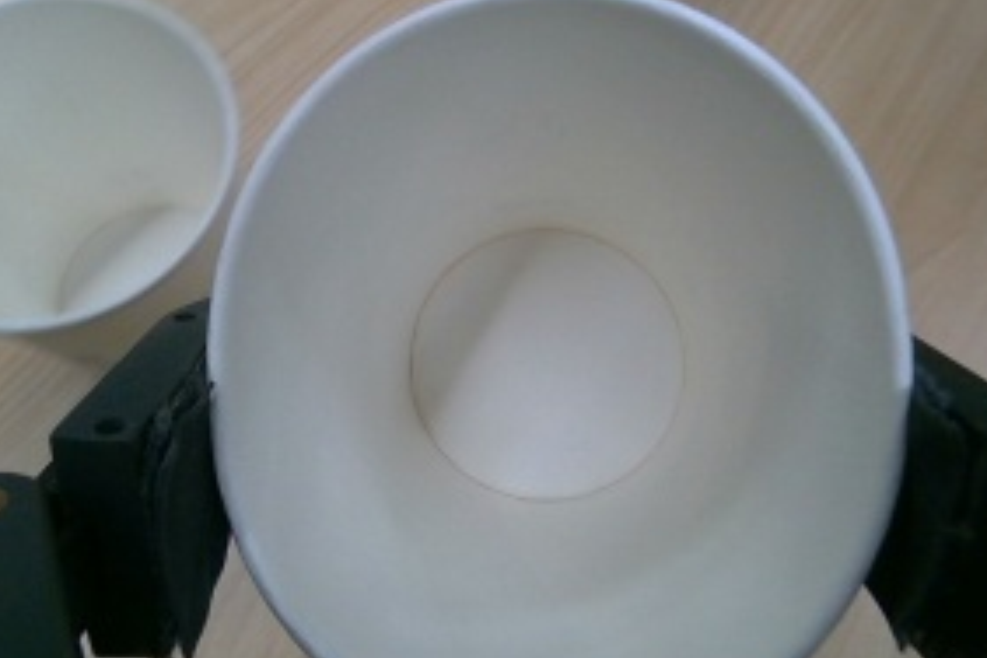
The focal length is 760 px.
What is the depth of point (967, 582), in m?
0.072
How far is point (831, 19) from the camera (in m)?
0.264
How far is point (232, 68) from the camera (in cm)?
24.2
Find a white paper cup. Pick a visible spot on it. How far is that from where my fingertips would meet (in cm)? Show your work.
Where the fingertips would meet: pixel (505, 346), depth ≈ 11.2 cm
White paper cup: pixel (565, 341), depth ≈ 13.1 cm
Ahead = object depth − fingertip depth = 13.1 − 11.2 = 1.9 cm
Right of the fingertips ≈ 1.2 cm
Down from the fingertips ≈ -0.1 cm
Total distance = √(ahead² + right² + down²) = √(1.9² + 1.2² + (-0.1)²) = 2.2 cm
